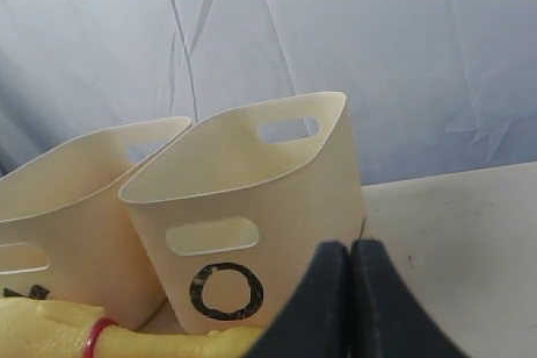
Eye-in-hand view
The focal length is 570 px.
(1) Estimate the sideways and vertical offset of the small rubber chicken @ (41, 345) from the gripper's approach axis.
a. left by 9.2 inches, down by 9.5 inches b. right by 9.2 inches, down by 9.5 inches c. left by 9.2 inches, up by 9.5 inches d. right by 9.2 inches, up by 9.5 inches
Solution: a. left by 9.2 inches, down by 9.5 inches
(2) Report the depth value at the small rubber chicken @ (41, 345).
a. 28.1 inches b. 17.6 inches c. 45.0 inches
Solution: b. 17.6 inches
